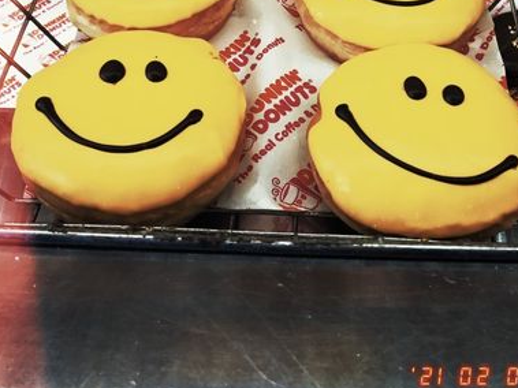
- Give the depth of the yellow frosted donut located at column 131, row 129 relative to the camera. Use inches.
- Around 19.0 in.
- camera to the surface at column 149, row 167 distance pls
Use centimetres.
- It's roughly 47.4 cm from the lens.
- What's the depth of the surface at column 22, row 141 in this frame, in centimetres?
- Approximately 48.9 cm.
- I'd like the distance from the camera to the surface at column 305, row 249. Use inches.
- 16.1 in from the camera.
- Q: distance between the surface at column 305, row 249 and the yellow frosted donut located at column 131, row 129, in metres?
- Roughly 0.106 m.
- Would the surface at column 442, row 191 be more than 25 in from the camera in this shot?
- no
